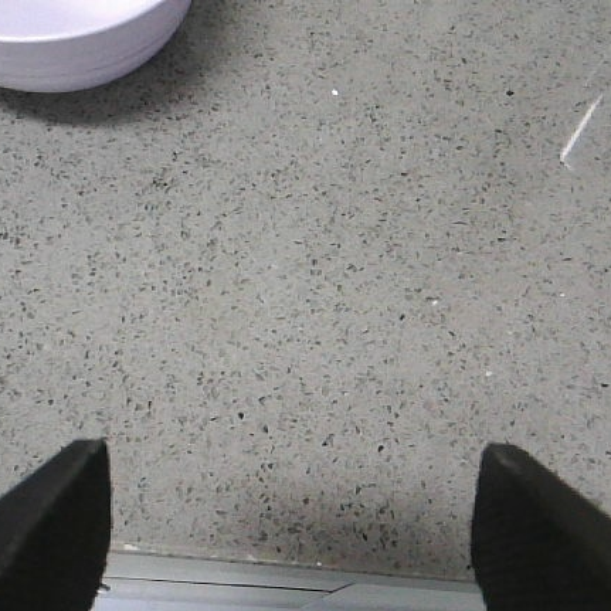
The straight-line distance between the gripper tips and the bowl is 20.0 cm.
